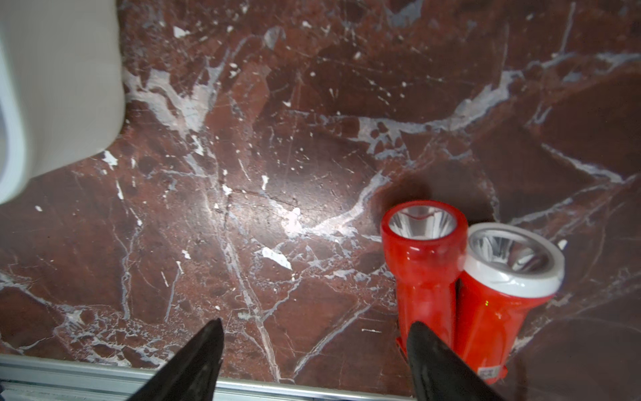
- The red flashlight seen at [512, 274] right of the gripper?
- yes
